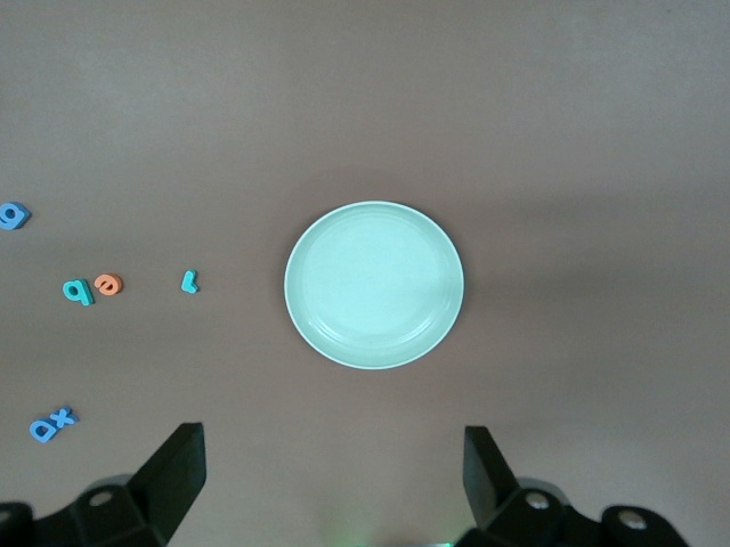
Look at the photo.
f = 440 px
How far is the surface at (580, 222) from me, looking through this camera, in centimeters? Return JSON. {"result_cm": 49.2}
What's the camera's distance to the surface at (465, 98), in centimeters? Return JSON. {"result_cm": 45.1}
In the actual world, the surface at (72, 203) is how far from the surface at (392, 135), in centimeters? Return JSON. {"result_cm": 36.0}
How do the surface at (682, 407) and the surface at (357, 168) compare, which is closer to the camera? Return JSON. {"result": "surface at (357, 168)"}
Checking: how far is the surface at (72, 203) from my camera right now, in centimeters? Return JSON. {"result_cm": 48.3}
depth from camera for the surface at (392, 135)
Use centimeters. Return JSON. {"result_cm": 46.2}
